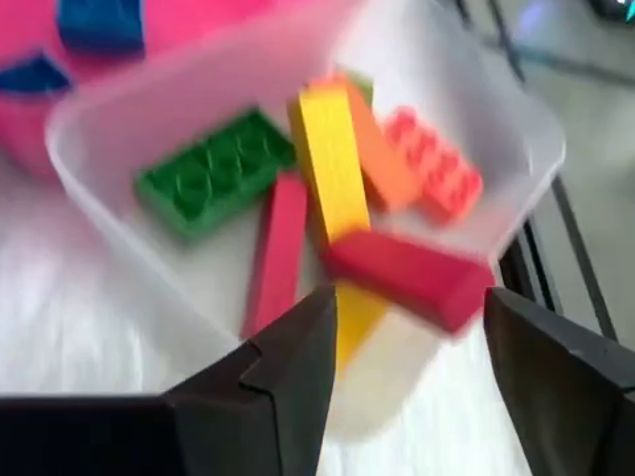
Distance of the red long bar at (408, 278) from the gripper fingertips?
approx. 5.1 centimeters
